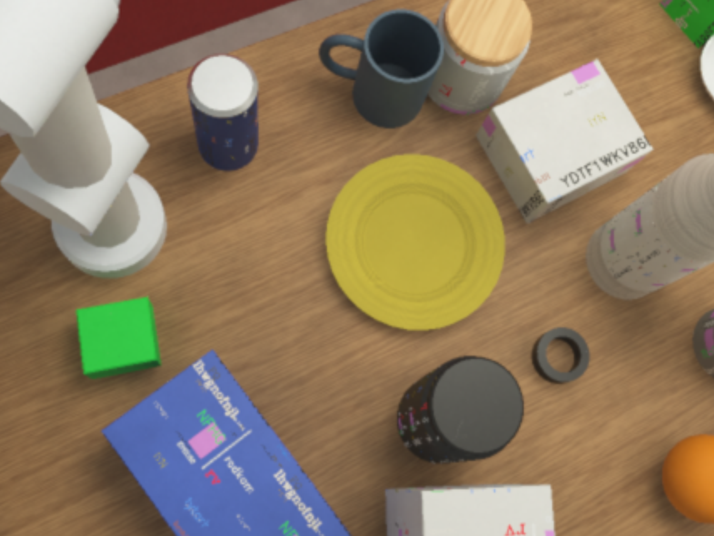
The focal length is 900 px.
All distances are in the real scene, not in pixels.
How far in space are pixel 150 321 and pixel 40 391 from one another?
10.8cm

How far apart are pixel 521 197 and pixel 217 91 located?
294mm

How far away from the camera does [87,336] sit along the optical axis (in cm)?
72.8

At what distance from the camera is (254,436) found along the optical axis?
2.294 feet

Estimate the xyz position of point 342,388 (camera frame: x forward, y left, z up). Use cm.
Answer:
(77.9, 1.1, -10.2)

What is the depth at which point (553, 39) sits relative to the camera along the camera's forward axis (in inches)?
34.51

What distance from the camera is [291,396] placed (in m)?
0.774

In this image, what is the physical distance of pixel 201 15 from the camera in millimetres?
1464

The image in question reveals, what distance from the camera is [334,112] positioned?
2.740 feet

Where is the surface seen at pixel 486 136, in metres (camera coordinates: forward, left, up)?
(0.821, -0.120, 0.122)

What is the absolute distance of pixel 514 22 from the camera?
2.451ft

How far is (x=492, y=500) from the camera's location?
1.946 ft

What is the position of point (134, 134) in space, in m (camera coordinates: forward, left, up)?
(0.620, 0.151, 0.091)

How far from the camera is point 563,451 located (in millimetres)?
786
